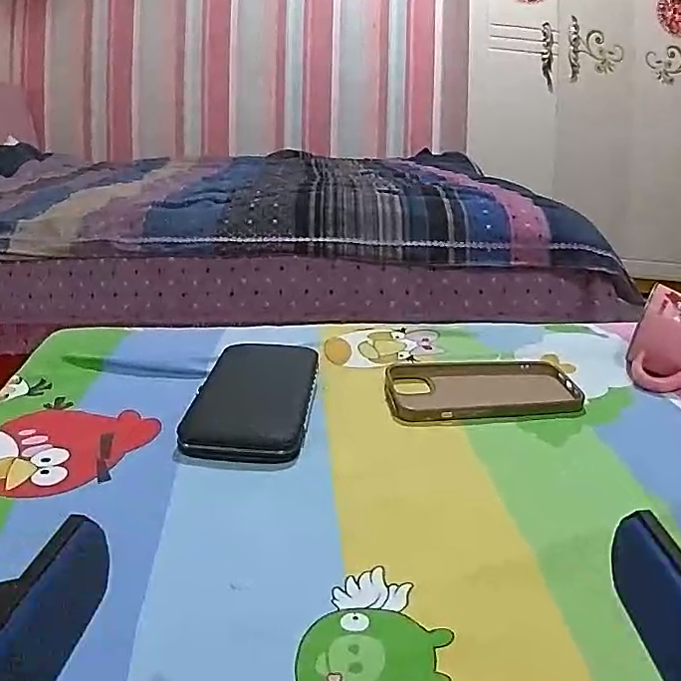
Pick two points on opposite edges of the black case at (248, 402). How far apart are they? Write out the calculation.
True span: about 8.2 cm
Edge pixels: (194, 397), (309, 408)
Span in pixels = sqrt((309 - 194)^2 + (408 - 397)^2) = 116 px
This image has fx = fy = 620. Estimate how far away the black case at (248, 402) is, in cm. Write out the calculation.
Depth = focal length * true span / span in pixels = 620 * 8.2 / 116 = 43.8 cm
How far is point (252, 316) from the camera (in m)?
1.225
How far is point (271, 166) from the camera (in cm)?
198.0
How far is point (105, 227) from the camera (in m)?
1.223
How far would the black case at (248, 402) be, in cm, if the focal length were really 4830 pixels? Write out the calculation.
Depth = focal length * true span / span in pixels = 4830 * 8.2 / 116 = 341.4 cm
